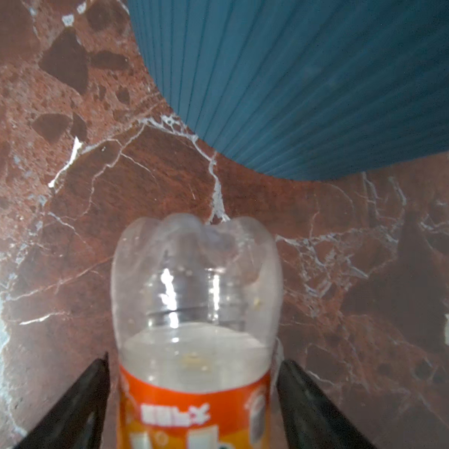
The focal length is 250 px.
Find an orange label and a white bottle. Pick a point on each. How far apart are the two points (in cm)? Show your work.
Orange label: at (166, 418), depth ≈ 7.1 cm
White bottle: at (201, 415), depth ≈ 7.1 cm
Gap across the image ≈ 1.0 cm
Depth gap = 7.1 - 7.1 = 0.0 cm
Total distance = √(gap across the image² + depth gap²) = √(1.0² + 0.0²) = 1.0 cm
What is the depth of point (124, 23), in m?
0.13
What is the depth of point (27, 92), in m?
0.12
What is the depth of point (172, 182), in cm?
13.3
